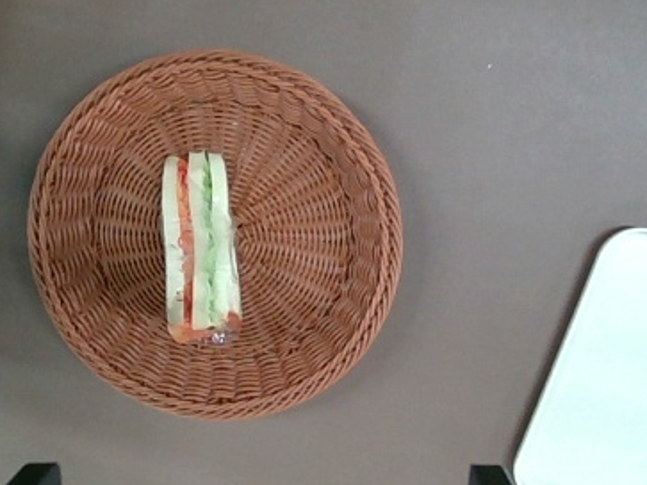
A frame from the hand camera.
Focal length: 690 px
Between pixel (617, 371) and the sandwich at (202, 250), which is further from where the shot was taken?
Pixel (617, 371), it's more distant.

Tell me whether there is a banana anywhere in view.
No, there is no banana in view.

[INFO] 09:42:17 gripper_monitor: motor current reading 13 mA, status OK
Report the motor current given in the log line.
The logged motor current is 13 mA.

How far is the basket at (318, 173) from where the picture was taken?
About 56.7 centimetres.

What distance separates the sandwich at (202, 250) from the basket at (318, 173)?
It's about 12.1 centimetres.

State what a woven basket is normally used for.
Holding or carrying items

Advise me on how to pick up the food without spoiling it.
Grip it gently, without squashing it

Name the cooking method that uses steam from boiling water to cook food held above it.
Steaming

